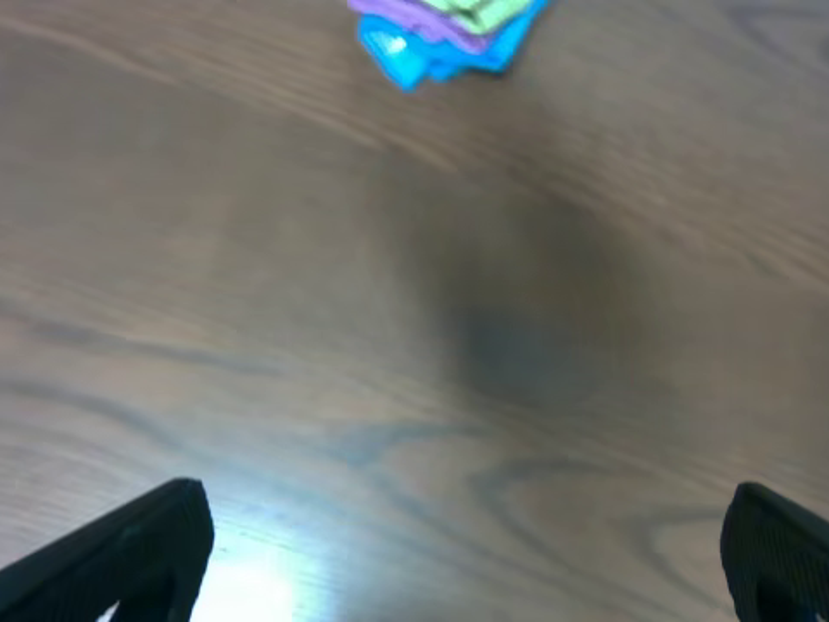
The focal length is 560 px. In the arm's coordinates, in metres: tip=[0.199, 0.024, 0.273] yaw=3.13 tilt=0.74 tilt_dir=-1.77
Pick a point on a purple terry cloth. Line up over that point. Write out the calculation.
Purple terry cloth: at (432, 33)
Where the gripper would land: (384, 476)
Offset right in the image ≈ 0.019 m
Offset up in the image ≈ 0.310 m
Image right, in the arm's axes = (cos(yaw), sin(yaw)) = (cos(3.13), sin(3.13)) = (-1.000, 0.012)
Image up, in the arm's axes = (-sin(yaw), cos(yaw)) = (-0.012, -1.000)
Move = offset right * image right + offset up * image up = 0.019 * (-1.000, 0.012) + 0.310 * (-0.012, -1.000) = (-0.023, -0.310) m
Target = tip + move = (0.199, 0.024) + (-0.023, -0.310) = (0.176, -0.286) m
Distance to move = sqrt((-0.023)^2 + (-0.310)^2) = 0.311 m
Lined up already (within 0.02 m)? 0.311 >= 0.02, so no
